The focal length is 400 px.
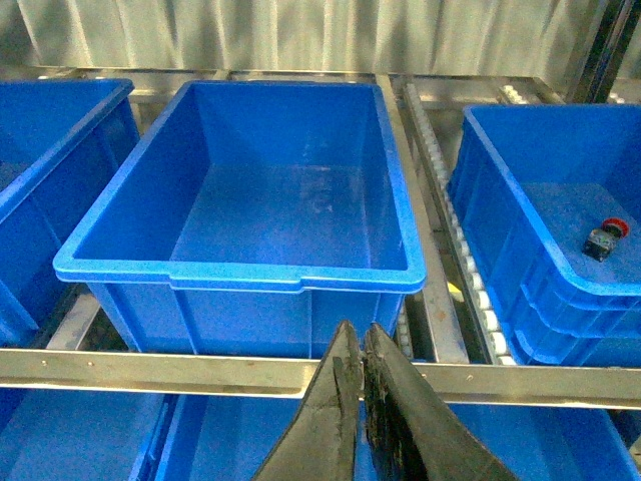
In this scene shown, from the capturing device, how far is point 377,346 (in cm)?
8.5

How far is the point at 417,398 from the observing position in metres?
0.072

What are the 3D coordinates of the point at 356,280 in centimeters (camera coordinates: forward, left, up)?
(36.0, -3.3, -3.0)

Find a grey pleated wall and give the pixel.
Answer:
(301,34)

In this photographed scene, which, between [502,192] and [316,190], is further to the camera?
[316,190]

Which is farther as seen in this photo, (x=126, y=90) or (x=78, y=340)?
(x=126, y=90)

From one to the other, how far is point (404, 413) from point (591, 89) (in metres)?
1.202

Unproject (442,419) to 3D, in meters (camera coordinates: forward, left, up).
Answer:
(0.067, -0.021, -0.029)

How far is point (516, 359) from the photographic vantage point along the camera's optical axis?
48.3cm

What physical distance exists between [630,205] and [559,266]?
48.7cm

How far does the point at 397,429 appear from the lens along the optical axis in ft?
0.226

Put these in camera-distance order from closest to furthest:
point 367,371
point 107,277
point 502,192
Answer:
point 367,371 → point 107,277 → point 502,192

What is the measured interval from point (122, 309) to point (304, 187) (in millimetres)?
442

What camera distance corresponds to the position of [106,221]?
0.438m

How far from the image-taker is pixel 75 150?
569 millimetres

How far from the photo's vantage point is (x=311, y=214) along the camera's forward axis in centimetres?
71.0

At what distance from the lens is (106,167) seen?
0.650 metres

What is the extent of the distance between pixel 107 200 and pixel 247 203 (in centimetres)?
30.6
